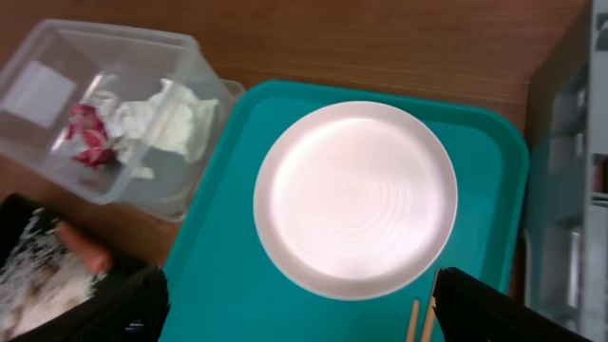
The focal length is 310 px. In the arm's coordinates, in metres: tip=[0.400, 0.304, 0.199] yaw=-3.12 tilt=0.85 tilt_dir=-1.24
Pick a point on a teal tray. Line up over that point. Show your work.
Teal tray: pixel (237, 302)
Going straight down, the gripper lands at: (371, 286)
Gap right in the picture ≈ -0.133 m
Gap up in the picture ≈ -0.016 m
Picture right, in the arm's axes = (cos(yaw), sin(yaw)) = (cos(-3.12), sin(-3.12)) = (-1.000, -0.022)
Picture up, in the arm's axes = (-sin(yaw), cos(yaw)) = (0.022, -1.000)
Move = gap right * picture right + gap up * picture up = -0.133 * (-1.000, -0.022) + (-0.016) * (0.022, -1.000) = (0.133, 0.019) m
New position = tip + move = (0.400, 0.304) + (0.133, 0.019) = (0.533, 0.323) m
Length of the move = sqrt(0.133^2 + 0.019^2) = 0.134 m
Lined up before moving (within 0.02 m)? 0.134 >= 0.02, so no
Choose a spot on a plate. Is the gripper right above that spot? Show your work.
Plate: pixel (355, 193)
Going straight down, the gripper lands at: (371, 286)
Gap right in the picture ≈ -0.011 m
Gap up in the picture ≈ 0.084 m
Picture right, in the arm's axes = (cos(yaw), sin(yaw)) = (cos(-3.12), sin(-3.12)) = (-1.000, -0.022)
Picture up, in the arm's axes = (-sin(yaw), cos(yaw)) = (0.022, -1.000)
Move = gap right * picture right + gap up * picture up = -0.011 * (-1.000, -0.022) + 0.084 * (0.022, -1.000) = (0.013, -0.084) m
New position = tip + move = (0.400, 0.304) + (0.013, -0.084) = (0.413, 0.220) m
Length of the move = sqrt(0.013^2 + (-0.084)^2) = 0.085 m
Lined up (within 0.02 m)? 0.085 >= 0.02, so no
